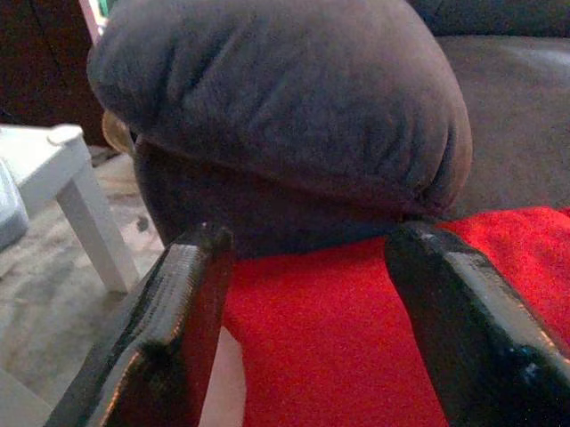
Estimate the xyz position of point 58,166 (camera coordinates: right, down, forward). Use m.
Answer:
(-0.311, -0.064, 0.484)

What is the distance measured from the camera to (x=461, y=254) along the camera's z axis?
2.92 inches

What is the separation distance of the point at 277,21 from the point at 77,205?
50.7 cm

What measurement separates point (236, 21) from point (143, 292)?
0.517 ft

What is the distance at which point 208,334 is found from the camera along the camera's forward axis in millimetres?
76

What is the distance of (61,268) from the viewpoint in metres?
0.781

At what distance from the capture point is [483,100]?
37.0 cm

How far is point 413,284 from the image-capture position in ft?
0.294

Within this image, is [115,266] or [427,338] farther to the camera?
[115,266]

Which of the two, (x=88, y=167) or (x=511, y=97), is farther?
(x=88, y=167)

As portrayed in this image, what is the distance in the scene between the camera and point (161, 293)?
0.214ft

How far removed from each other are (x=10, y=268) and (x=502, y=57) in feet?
3.270

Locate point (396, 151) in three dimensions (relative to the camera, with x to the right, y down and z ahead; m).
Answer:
(0.060, -0.035, 0.200)

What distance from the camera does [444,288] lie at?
0.072 metres

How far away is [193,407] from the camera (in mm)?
69

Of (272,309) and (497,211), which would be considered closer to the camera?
(272,309)

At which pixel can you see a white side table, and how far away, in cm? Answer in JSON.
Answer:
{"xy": [54, 169], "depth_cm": 47.6}

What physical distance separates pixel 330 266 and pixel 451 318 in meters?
0.170
